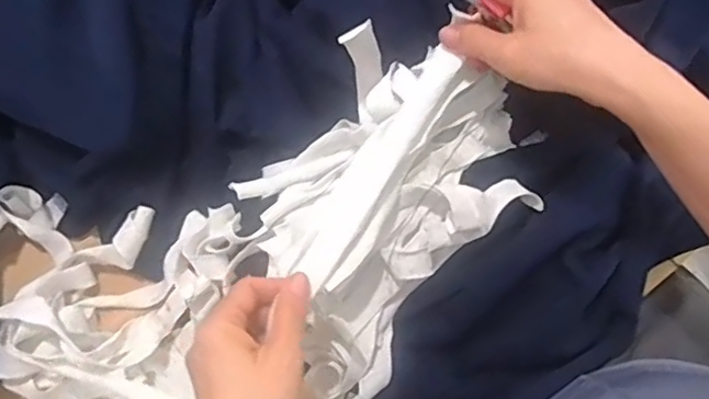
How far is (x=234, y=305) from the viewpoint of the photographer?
0.38 meters

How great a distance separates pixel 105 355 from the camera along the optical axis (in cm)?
48.8

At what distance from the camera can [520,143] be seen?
0.48m

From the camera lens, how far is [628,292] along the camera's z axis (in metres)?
0.45

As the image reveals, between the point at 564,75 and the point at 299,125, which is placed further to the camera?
the point at 299,125

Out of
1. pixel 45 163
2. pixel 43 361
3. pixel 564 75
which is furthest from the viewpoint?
pixel 45 163

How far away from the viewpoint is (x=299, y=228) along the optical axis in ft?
1.42

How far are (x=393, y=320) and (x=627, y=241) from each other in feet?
0.57

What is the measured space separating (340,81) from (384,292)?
15.9 centimetres

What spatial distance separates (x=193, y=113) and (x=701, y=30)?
0.36 meters

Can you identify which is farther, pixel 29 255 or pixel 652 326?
pixel 29 255

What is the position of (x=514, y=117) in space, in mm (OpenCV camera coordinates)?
(119, -61, 480)

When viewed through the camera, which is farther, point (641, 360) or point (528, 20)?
point (641, 360)

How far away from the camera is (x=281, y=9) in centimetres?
47.7

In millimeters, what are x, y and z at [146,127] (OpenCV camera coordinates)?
(-153, -53, 474)

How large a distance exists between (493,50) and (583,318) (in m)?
0.20

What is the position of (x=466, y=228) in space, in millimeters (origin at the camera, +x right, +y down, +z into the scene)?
(75, 19, 428)

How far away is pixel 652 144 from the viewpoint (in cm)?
36.6

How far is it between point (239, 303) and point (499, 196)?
0.627 feet

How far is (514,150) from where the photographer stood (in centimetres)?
47.2

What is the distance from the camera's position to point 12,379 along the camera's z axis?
45.9 centimetres

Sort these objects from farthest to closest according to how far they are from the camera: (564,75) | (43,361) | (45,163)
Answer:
(45,163) > (43,361) > (564,75)

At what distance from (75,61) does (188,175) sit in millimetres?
113
